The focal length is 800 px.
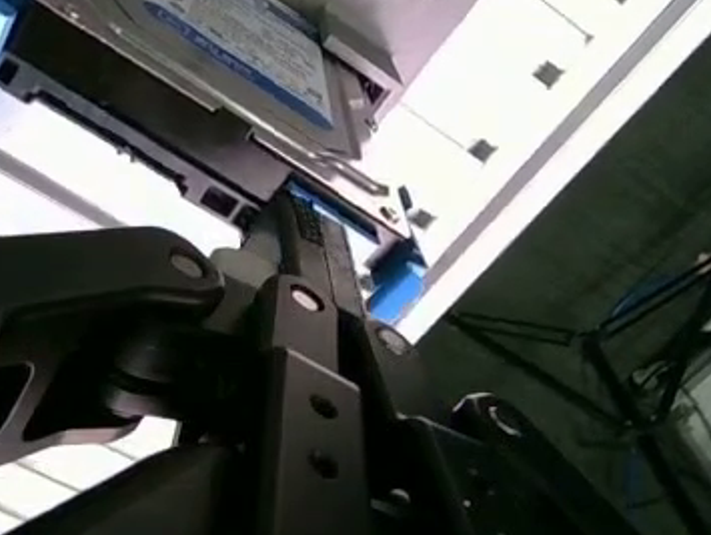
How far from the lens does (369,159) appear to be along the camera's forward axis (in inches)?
8.31

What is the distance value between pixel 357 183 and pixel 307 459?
117 millimetres

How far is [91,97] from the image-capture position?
0.166 metres

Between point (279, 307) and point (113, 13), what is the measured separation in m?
0.095

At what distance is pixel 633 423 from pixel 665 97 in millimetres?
468

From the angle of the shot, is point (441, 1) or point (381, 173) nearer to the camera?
point (381, 173)

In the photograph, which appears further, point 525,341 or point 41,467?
point 525,341

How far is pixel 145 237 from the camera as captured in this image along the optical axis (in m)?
0.113

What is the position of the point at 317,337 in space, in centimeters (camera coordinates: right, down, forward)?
(-0.6, 1.0, 11.3)

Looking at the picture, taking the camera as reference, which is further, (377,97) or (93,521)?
(377,97)

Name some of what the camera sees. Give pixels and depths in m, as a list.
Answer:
- disk (203,43): 0.195 m

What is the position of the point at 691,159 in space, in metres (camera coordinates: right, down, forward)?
(0.492, -0.159, 1.259)

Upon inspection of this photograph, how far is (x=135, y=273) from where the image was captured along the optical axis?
0.104 metres

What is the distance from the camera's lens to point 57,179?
33.4 cm

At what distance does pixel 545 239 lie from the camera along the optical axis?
4.272 ft

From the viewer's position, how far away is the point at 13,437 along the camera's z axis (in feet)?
0.309

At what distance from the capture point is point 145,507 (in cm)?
7.5

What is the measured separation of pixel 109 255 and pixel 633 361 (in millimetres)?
1405
